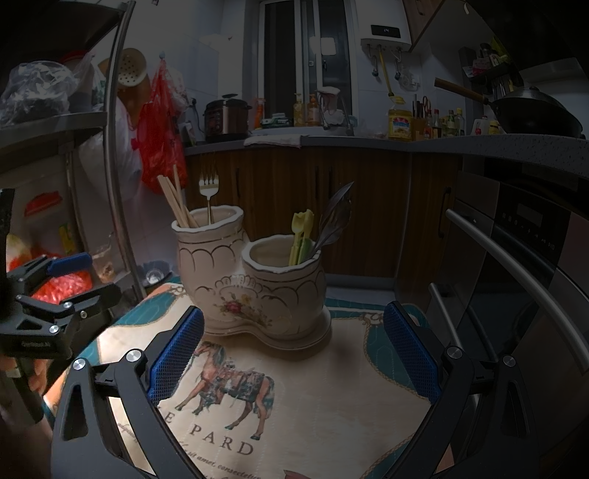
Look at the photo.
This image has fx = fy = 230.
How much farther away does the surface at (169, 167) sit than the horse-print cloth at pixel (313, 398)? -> 69.2 cm
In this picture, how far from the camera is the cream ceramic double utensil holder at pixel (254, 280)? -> 21.7 cm
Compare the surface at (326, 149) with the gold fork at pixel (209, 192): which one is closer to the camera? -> The gold fork at pixel (209, 192)
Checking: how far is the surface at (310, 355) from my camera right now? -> 24.2 cm
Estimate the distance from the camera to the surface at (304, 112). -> 142.3 cm
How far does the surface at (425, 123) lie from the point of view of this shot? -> 103.4 cm
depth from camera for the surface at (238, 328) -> 25.7 cm
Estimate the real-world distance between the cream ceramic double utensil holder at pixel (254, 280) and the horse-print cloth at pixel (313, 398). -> 13.4 cm
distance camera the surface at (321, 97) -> 114.0 cm
